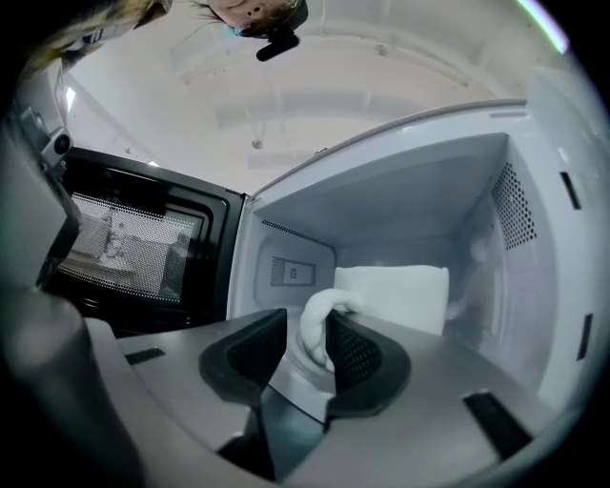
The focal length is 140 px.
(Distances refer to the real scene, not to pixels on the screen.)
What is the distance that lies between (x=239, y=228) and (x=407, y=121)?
0.747ft

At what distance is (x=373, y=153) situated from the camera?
95 millimetres

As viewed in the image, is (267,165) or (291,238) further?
(267,165)

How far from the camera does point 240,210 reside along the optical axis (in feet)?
0.669

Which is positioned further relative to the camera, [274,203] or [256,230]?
[256,230]

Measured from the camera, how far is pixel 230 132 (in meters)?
2.420

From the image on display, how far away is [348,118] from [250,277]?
3193 millimetres

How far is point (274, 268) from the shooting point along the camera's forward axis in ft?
0.846

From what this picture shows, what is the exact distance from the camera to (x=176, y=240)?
155mm

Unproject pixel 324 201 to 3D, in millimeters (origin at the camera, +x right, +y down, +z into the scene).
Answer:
(24, -47, 171)

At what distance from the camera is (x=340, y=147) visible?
0.116m

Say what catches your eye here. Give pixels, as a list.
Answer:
- white cup (396, 297)

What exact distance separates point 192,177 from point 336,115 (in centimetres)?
307.4

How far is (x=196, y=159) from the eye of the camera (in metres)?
2.121

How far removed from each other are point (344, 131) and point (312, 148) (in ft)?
2.784

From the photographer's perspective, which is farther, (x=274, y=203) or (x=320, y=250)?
(x=320, y=250)

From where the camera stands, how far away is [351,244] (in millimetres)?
351

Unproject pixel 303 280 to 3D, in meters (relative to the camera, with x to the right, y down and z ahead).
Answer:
(-0.003, 0.093, 0.320)
